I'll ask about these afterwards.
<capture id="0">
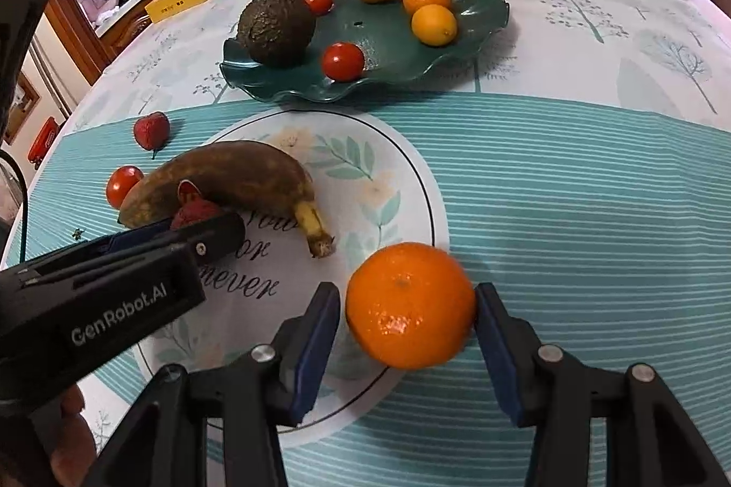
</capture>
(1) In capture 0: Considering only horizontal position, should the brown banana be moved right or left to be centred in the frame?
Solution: Right
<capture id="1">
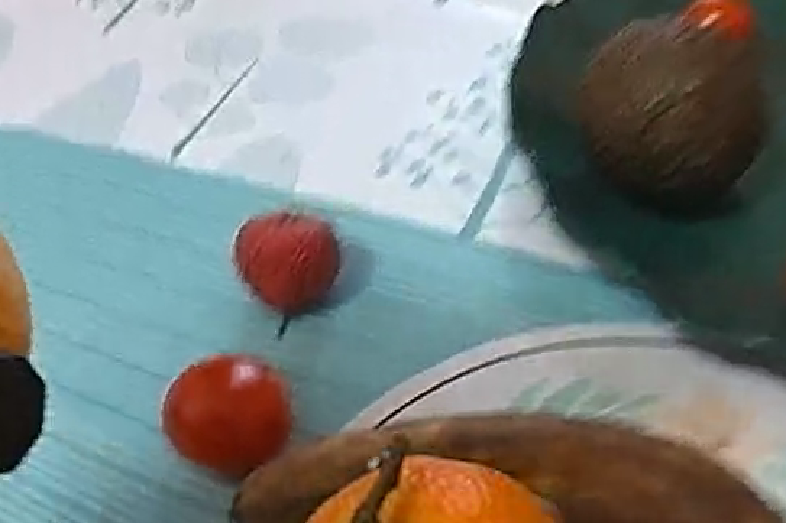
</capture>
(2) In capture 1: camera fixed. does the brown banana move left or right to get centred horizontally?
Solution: Left
